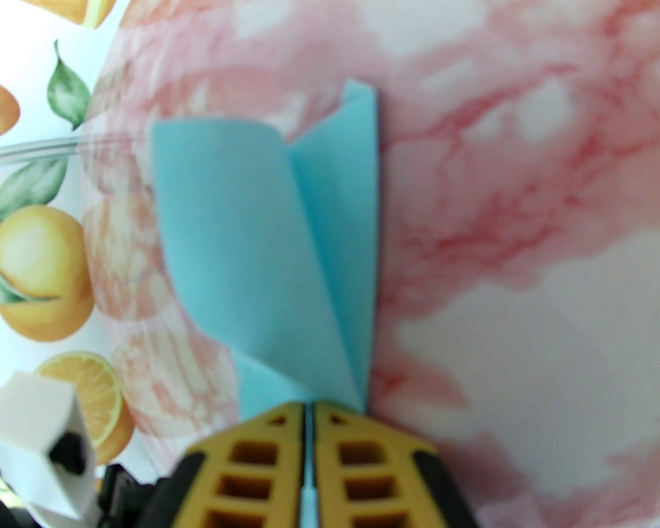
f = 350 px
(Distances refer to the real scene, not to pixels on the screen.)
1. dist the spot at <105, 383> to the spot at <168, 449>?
39.1 cm
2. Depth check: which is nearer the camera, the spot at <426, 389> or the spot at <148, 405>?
the spot at <426, 389>
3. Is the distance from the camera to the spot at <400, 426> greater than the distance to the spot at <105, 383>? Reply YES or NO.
NO
